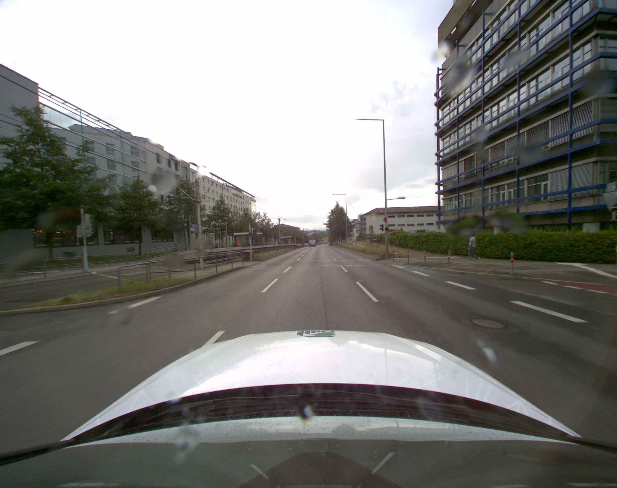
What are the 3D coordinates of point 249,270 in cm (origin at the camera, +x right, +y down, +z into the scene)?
(-356, 155, 1301)

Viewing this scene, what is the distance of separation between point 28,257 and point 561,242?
5171 centimetres

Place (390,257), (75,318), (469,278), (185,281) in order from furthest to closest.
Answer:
(390,257), (469,278), (185,281), (75,318)

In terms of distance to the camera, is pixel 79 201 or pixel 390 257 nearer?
pixel 390 257

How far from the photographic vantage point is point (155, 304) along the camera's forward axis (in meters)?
6.03

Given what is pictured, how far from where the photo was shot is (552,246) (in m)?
13.2

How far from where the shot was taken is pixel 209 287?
26.6ft

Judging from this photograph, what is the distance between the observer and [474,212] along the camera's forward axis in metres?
24.8

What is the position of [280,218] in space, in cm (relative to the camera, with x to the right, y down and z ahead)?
(-791, -566, 5558)

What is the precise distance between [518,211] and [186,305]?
24.4m

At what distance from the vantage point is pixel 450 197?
95.9ft

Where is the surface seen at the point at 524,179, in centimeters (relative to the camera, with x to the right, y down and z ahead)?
(1784, -525, 1944)

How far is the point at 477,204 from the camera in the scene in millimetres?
23297

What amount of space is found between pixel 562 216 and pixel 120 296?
2562cm

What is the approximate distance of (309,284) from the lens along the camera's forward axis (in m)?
8.48

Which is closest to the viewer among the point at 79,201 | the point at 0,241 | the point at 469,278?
the point at 469,278

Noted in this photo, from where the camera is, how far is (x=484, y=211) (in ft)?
73.8

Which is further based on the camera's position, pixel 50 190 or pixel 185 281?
pixel 50 190

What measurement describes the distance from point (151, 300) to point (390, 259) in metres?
16.0

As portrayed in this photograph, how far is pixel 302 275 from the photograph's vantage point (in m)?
10.8

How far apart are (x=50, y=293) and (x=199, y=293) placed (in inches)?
239

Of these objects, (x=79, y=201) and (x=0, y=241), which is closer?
(x=79, y=201)

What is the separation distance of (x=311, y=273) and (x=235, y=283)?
3.76 metres
